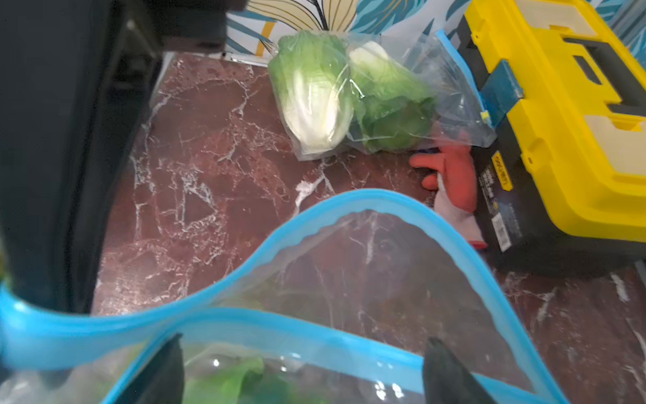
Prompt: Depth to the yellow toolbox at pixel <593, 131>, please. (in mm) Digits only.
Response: 359

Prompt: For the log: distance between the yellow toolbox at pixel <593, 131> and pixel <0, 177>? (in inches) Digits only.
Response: 17.5

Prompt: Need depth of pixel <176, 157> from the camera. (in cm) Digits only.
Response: 47.3

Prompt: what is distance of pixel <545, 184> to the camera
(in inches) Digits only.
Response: 14.4

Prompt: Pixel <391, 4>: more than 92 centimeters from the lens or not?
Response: no

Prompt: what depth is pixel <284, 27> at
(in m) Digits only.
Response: 0.620

